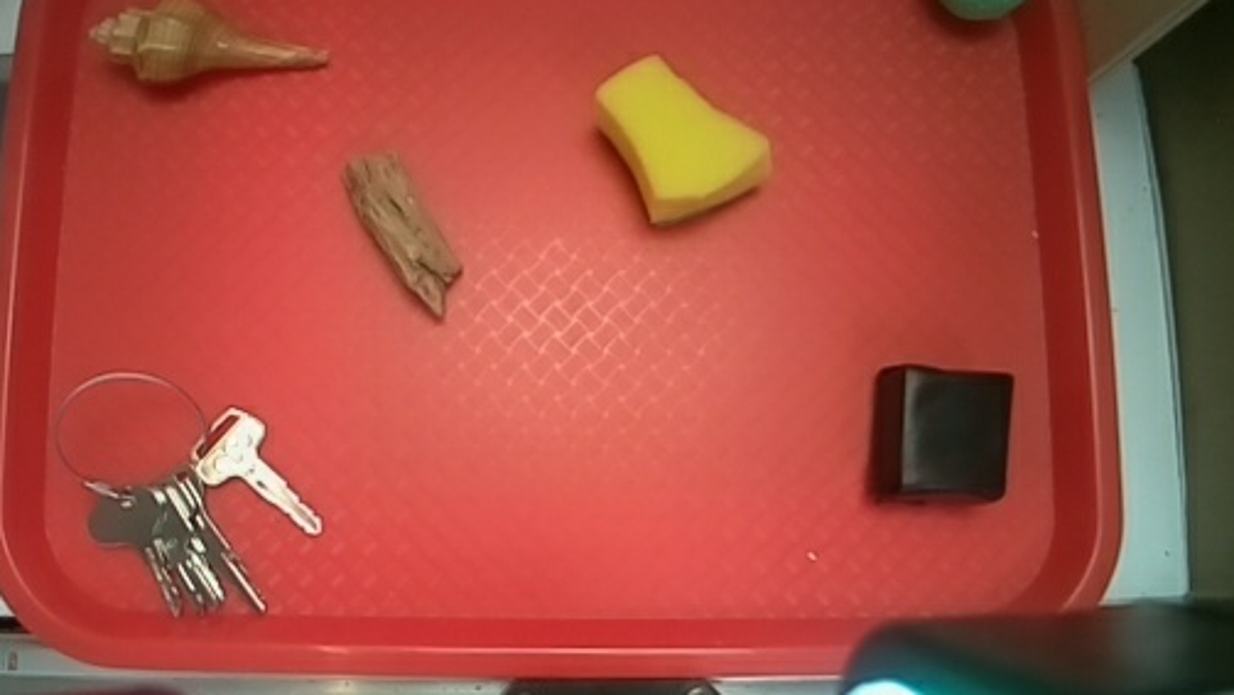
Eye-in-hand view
To set a block down between the shell seen at (187, 40) and the yellow sponge seen at (683, 138) in the image, which side of the shell seen at (187, 40) should it go on, right or left?
A. left
B. right
B.
Reading the picture like a line of English text, which of the shell seen at (187, 40) or the brown wood-like shard seen at (403, 229) would you reach first?
A. the shell
B. the brown wood-like shard
A.
To drag a selection box from the center of the shell seen at (187, 40) to the center of the brown wood-like shard seen at (403, 229) in top-origin pixel coordinates, would the y displacement be positive or negative?
A. positive
B. negative
A.
Which side of the black box seen at (943, 433) would you tap to send it toward the middle of the picture, right or left?
A. left
B. right
B.
